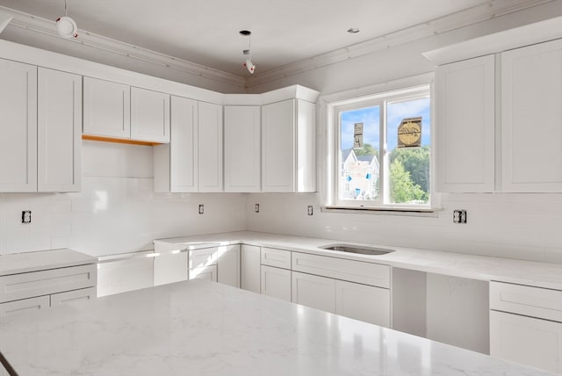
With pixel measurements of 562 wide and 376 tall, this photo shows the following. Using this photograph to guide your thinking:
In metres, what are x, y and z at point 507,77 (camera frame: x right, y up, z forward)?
(1.45, 0.70, 2.44)

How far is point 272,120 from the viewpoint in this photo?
12.9 feet

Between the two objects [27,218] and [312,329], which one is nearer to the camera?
[312,329]

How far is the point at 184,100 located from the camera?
3.75m

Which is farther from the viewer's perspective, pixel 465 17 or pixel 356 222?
pixel 356 222

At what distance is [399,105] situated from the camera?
137 inches

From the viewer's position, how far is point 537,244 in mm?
2639

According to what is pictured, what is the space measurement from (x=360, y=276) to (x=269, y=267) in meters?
0.96

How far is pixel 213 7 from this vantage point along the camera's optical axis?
115 inches

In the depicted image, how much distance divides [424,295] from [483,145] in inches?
50.9

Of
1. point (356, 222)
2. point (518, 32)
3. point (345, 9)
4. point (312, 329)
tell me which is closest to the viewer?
point (312, 329)

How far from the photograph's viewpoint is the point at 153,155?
151 inches

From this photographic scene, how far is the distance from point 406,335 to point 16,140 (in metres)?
2.88

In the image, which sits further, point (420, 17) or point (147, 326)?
point (420, 17)

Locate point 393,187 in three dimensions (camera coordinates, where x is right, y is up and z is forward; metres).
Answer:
(1.03, 0.00, 3.51)

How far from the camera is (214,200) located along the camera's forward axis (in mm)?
4434

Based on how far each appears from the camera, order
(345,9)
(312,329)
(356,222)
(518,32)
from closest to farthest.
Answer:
(312,329), (518,32), (345,9), (356,222)

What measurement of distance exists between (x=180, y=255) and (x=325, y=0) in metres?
2.48

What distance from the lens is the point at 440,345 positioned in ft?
3.43

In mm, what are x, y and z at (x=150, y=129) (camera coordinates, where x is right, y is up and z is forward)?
(-1187, 531, 3484)

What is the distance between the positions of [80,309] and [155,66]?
3.13m

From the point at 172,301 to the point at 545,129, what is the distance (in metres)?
2.32

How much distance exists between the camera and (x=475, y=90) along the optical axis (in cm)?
258
